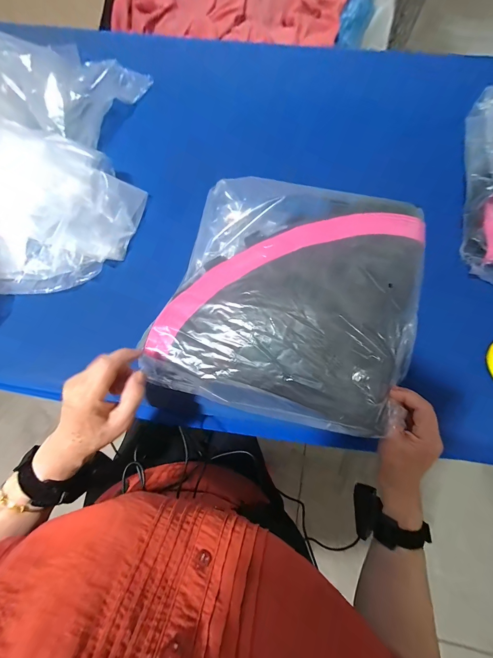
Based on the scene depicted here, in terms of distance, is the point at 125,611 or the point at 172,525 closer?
the point at 125,611

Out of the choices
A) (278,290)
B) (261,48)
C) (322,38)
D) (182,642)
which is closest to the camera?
(182,642)

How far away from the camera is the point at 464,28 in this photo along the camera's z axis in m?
1.380

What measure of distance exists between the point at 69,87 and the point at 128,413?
0.788 metres

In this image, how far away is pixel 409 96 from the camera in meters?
0.658

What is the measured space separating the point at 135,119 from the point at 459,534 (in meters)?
1.745

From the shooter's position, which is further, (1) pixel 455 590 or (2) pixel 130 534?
(1) pixel 455 590

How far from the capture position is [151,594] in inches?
7.93

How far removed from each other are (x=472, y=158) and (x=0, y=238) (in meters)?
0.932

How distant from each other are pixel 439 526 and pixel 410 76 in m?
1.539

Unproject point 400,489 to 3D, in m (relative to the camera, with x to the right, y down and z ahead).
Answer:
(0.212, 0.222, 0.367)

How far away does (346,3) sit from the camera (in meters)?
1.128

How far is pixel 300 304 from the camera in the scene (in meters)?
0.363

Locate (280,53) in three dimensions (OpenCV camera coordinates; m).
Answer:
(0.094, -0.756, 0.727)

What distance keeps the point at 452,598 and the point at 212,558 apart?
1355mm

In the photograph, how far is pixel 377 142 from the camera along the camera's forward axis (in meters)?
0.620

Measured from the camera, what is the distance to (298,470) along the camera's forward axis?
107.0 cm

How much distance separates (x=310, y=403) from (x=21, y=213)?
25.02 inches

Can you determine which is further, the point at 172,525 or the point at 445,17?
the point at 445,17

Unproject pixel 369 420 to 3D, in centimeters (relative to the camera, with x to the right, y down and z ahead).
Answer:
(17.1, 12.7, 36.9)

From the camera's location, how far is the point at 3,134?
0.464 m

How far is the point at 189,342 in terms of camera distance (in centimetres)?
37.9

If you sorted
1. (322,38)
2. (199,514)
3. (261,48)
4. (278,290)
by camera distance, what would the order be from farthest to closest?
1. (322,38)
2. (261,48)
3. (278,290)
4. (199,514)
